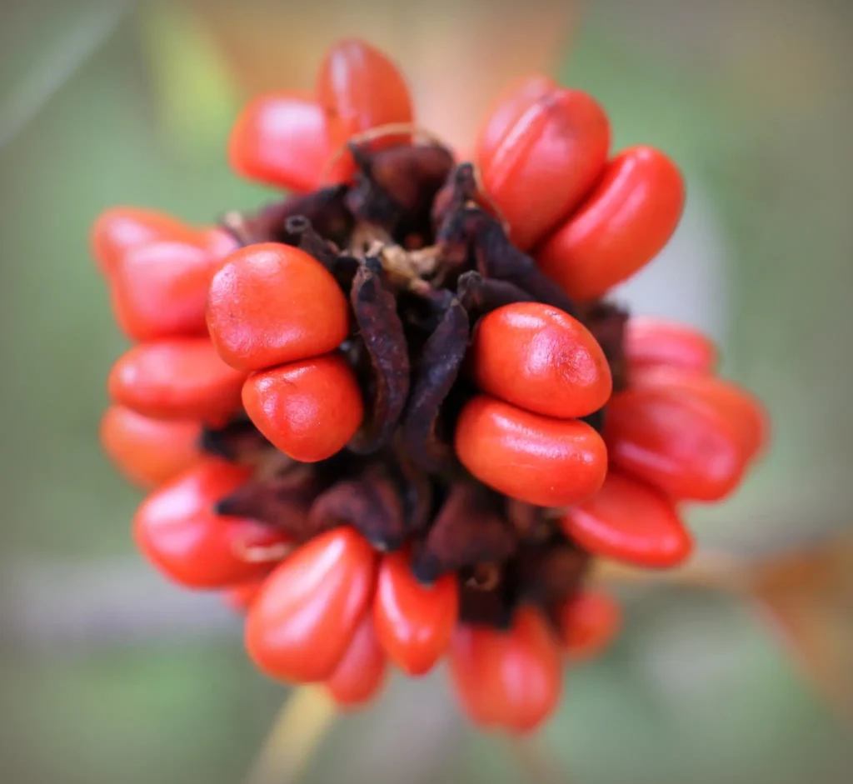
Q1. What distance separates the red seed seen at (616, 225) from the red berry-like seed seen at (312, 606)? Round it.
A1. 3 cm.

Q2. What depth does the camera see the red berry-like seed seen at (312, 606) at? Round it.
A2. 6 cm.

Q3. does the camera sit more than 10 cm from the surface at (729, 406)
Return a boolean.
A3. False

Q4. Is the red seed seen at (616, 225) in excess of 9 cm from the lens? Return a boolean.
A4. False

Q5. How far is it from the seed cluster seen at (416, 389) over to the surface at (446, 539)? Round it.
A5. 1 cm.

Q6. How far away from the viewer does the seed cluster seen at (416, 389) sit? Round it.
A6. 6 cm.

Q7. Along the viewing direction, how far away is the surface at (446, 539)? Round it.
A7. 7 cm.

